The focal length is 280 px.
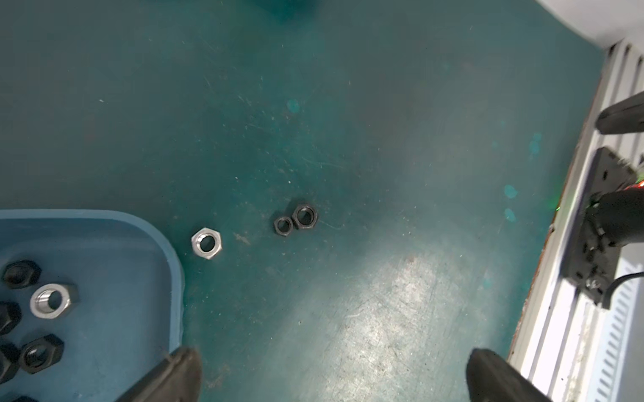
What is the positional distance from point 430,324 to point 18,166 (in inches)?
15.10

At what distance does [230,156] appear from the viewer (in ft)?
0.900

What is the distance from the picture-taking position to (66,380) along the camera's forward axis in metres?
0.216

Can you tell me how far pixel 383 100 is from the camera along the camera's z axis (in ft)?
1.063

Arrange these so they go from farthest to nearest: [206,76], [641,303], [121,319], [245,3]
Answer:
[641,303]
[245,3]
[206,76]
[121,319]

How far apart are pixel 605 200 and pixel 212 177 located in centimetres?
46.6

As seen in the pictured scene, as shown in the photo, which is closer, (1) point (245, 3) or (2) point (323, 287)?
(2) point (323, 287)

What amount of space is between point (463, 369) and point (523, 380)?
0.854 ft

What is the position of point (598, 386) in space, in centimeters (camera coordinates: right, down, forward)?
(32.4, 20.4, 31.6)

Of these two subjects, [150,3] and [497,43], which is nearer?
[150,3]

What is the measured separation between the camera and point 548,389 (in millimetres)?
301

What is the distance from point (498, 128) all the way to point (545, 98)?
0.338 feet

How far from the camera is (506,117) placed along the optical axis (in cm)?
36.1

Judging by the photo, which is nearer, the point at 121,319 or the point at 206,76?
the point at 121,319

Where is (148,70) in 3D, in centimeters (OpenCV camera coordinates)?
(-16.0, -11.4, 27.2)

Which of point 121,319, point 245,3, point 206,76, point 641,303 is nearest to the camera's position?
point 121,319

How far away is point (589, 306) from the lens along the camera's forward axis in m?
0.332

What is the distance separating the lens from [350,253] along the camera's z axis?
283mm

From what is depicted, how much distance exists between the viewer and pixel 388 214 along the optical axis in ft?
0.983

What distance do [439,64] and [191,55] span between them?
0.283m

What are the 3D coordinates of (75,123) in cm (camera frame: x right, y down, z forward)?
(-20.8, -6.1, 25.1)

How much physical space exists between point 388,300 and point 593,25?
518 mm

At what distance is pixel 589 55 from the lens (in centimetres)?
42.3
